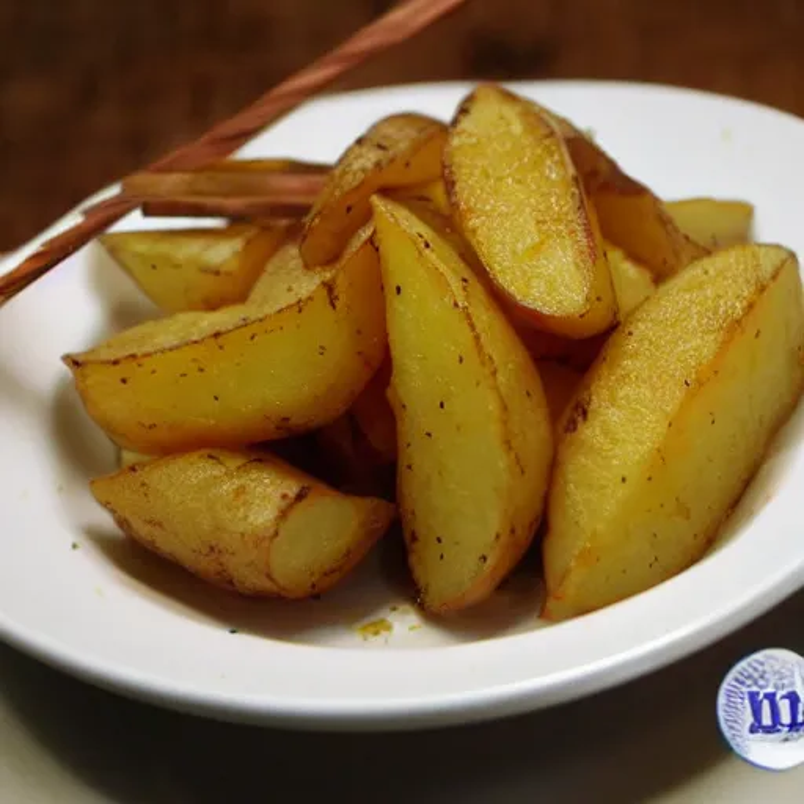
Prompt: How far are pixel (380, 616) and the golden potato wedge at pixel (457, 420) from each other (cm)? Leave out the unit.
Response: 5.4

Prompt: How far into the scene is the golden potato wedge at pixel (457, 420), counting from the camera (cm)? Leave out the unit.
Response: 35.0

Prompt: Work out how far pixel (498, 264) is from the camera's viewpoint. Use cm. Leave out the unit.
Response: 35.9

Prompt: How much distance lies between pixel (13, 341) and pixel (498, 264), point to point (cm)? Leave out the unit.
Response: 13.1

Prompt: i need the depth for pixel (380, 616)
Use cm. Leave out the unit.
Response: 37.9

